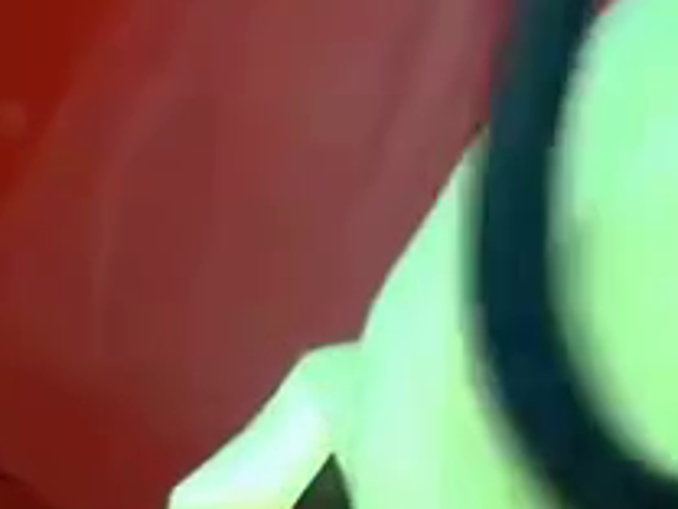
[request] does the spot at (184, 27) exceed 30 inches in distance from the camera
[reply] no
[request] distance camera the spot at (37, 8)
Measure in inches. Number only.
[reply] 15.5
[request] What's the depth to the spot at (415, 8) in inches? Number only.
[reply] 13.7
[request] Give me the range from the camera to the spot at (487, 14). Measure in inches. Number only.
[reply] 13.4
